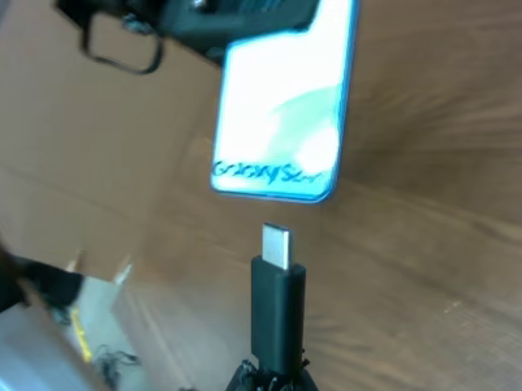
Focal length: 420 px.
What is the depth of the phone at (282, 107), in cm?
21.2
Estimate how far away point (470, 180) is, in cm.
41.5
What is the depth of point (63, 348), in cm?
32.9
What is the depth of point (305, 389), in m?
0.078
